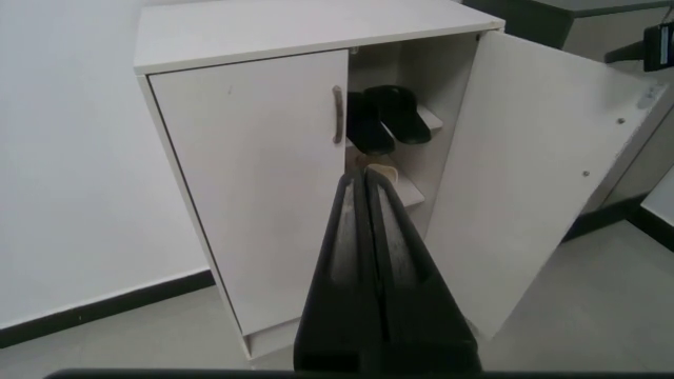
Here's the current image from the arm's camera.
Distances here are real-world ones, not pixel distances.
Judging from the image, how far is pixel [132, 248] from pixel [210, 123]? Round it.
Roughly 61 centimetres in a straight line.
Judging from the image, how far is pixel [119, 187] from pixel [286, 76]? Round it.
Roughly 54 centimetres in a straight line.
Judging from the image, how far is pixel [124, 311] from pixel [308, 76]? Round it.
Roughly 91 centimetres in a straight line.
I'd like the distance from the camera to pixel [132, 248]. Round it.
Its depth is about 88 centimetres.
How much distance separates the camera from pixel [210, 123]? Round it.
44 centimetres, roughly.
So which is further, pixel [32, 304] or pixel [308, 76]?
Pixel [32, 304] sits farther back.
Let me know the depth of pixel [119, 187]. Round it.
Maybe 76 centimetres.
